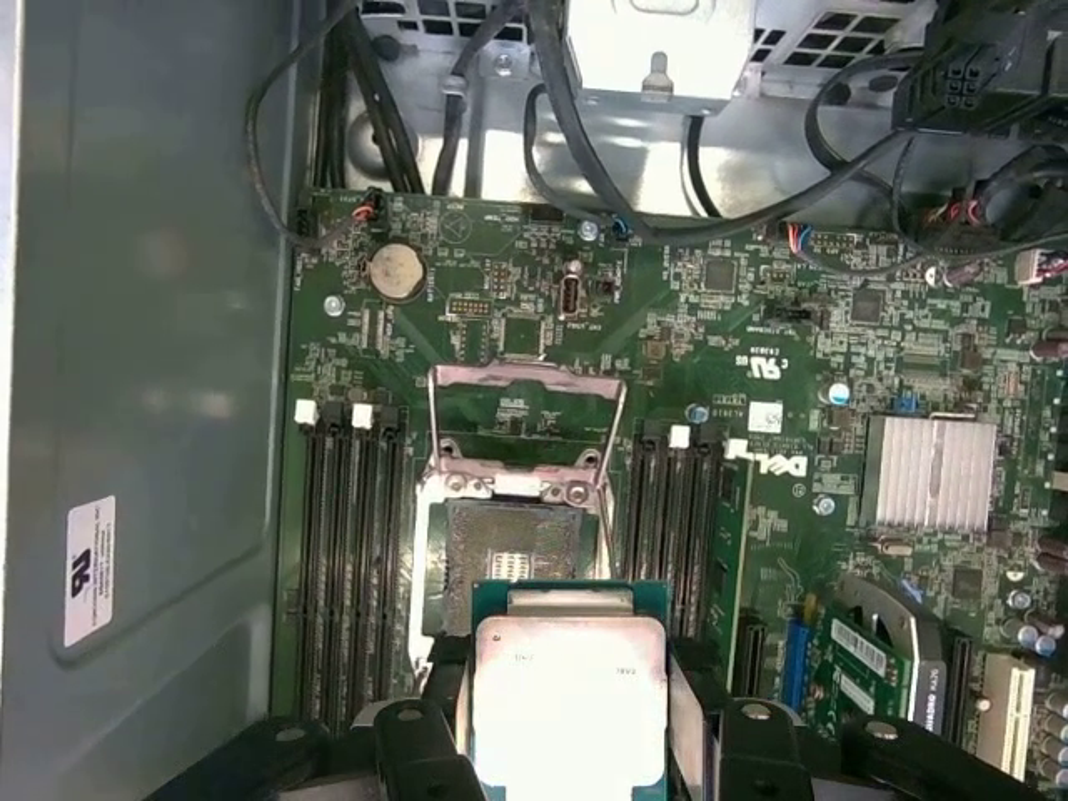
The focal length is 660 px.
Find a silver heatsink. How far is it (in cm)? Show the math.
Location: (928, 471)
Endpoints: (866, 468), (992, 477)
Apparent size = sqrt((992 - 866)^2 + (477 - 468)^2) = 126 px
Real size ≈ 4.7 cm
Depth = focal length * real size / apparent size = 660 * 4.7 / 126 = 24.6 cm
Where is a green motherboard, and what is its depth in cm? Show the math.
Location: (758, 366)
Endpoints: (282, 457), (1049, 490)
Apparent size = sqrt((1049 - 282)^2 + (490 - 457)^2) = 768 px
Real size ≈ 30.4 cm
Depth = focal length * real size / apparent size = 660 * 30.4 / 768 = 26.1 cm
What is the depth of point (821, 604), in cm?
24.6
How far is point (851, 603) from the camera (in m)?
0.23
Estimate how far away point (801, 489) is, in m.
0.26
